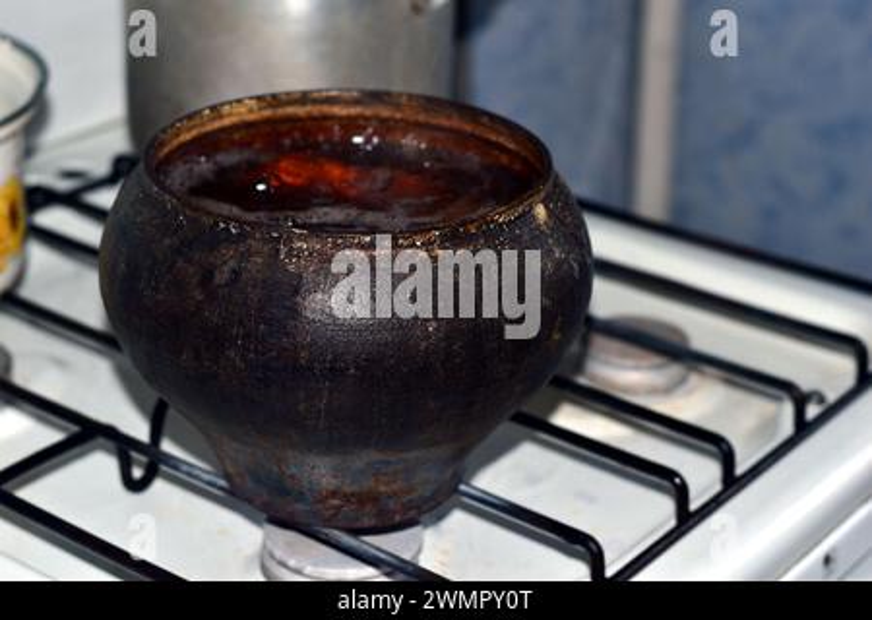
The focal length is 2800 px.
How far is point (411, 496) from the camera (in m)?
1.208
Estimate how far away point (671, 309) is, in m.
1.479
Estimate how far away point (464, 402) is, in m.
1.153
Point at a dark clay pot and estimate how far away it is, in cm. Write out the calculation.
Position in the image: (276, 293)
Edge pixels: (101, 278), (586, 309)
Size in pixels = √((586 - 101)² + (309 - 278)²) = 486 px
Actual size ≈ 20.2 cm
Depth = focal length · actual size / size in pixels = 2800 · 20.2 / 486 = 116.4 cm
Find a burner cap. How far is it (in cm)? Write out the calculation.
Position in the image: (328, 558)
Edge pixels: (260, 558), (419, 549)
Size in pixels = √((419 - 260)² + (558 - 549)²) = 159 px
Actual size ≈ 7.0 cm
Depth = focal length · actual size / size in pixels = 2800 · 7.0 / 159 = 123.3 cm
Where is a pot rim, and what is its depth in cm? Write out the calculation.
Position in the image: (336, 101)
Edge pixels: (146, 148), (549, 159)
Size in pixels = √((549 - 146)² + (159 - 148)²) = 403 px
Actual size ≈ 18.0 cm
Depth = focal length · actual size / size in pixels = 2800 · 18.0 / 403 = 125.1 cm
